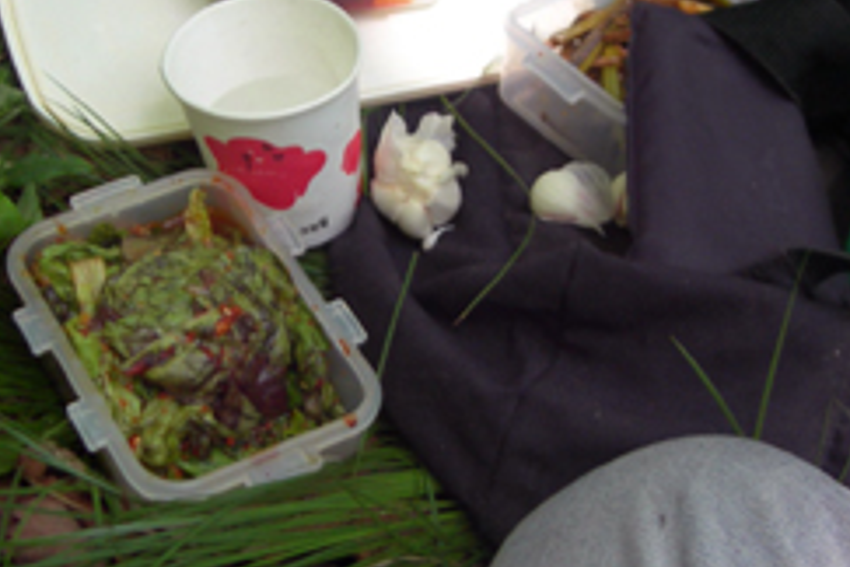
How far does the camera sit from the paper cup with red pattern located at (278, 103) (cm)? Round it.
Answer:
45 cm
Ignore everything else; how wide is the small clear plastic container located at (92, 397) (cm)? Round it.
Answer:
13 cm
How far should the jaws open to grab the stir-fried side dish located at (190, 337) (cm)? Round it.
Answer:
10 cm
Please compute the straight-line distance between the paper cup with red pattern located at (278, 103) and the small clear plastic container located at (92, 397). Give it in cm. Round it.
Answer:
13 cm
